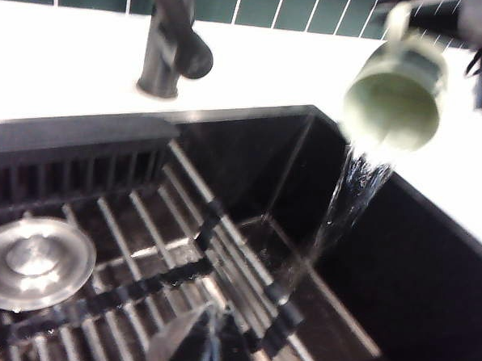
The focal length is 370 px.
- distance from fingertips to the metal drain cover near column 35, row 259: 24.6 cm
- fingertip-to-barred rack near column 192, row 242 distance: 27.2 cm
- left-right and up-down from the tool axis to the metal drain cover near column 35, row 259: left: 15.9 cm and down: 11.5 cm
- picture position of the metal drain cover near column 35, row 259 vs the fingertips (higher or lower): higher
